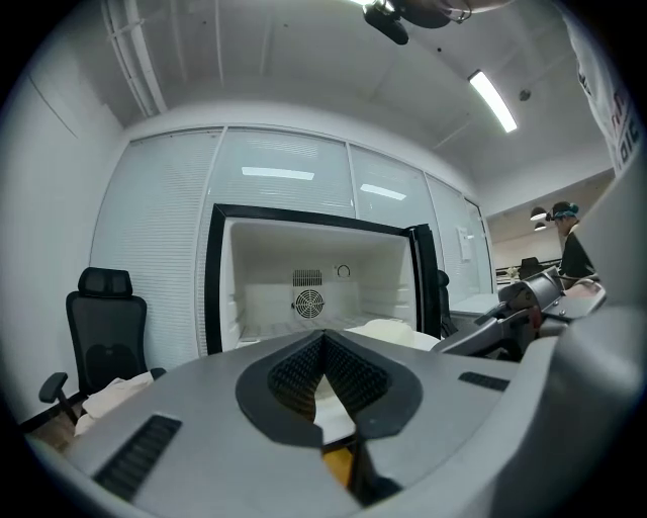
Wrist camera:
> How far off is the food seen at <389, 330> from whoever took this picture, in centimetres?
15.6 cm
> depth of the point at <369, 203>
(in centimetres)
115.0 cm
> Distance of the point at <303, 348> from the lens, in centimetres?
8.2 cm
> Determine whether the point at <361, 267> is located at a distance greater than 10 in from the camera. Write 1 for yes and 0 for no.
1
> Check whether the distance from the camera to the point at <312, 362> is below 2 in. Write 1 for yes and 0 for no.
0
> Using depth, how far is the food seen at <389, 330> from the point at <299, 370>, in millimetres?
121 mm
